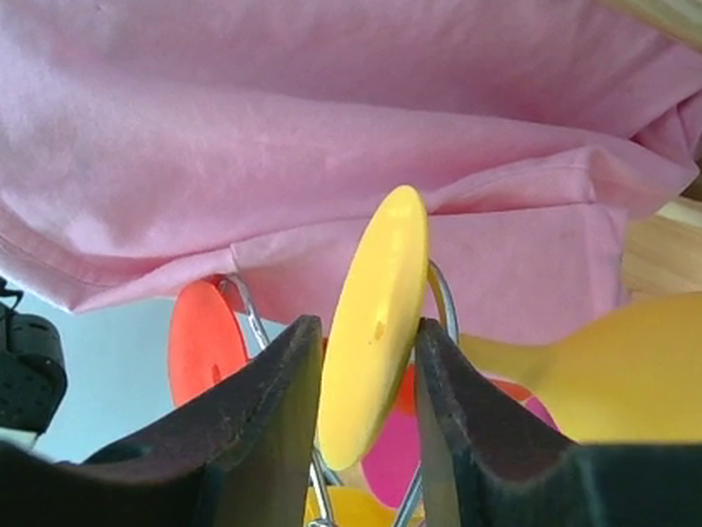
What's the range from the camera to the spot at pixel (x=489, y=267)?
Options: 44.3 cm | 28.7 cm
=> 28.7 cm
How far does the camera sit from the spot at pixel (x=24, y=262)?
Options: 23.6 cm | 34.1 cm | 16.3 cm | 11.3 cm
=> 23.6 cm
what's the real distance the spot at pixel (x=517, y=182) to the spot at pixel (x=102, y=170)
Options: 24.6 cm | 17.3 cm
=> 17.3 cm
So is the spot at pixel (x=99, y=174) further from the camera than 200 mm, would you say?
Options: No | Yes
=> Yes
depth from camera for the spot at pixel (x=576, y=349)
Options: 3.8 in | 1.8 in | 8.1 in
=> 8.1 in
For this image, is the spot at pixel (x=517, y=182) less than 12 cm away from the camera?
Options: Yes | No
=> No
